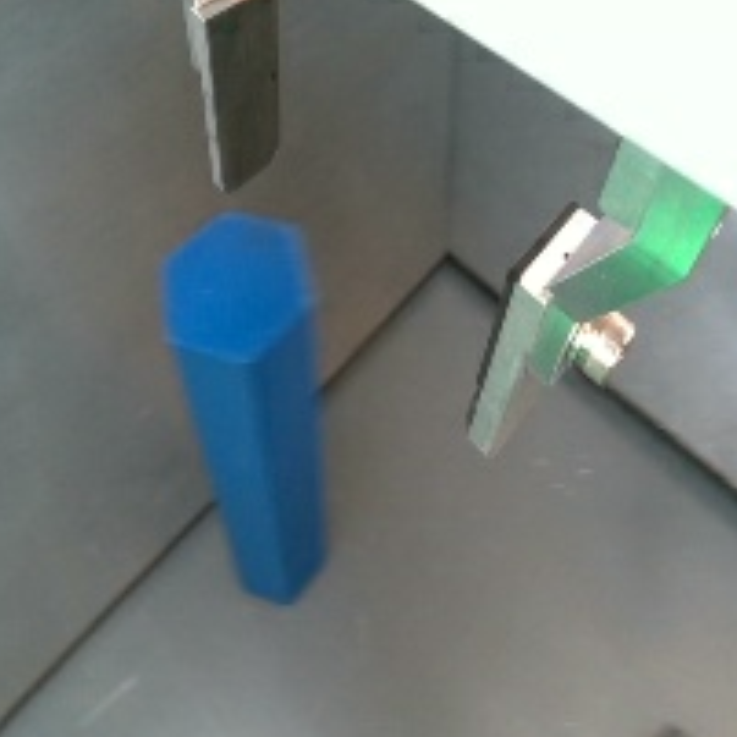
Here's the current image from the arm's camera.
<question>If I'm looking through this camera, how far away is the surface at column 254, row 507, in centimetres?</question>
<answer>Around 22.2 centimetres</answer>
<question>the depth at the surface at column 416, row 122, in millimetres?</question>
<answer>Around 369 millimetres</answer>
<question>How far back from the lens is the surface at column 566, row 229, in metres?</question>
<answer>Around 0.110 metres</answer>
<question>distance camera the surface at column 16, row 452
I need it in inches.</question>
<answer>Around 9.7 inches</answer>
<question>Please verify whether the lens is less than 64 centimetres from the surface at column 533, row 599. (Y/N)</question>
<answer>Y</answer>
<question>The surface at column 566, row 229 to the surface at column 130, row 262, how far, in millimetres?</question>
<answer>Around 225 millimetres</answer>
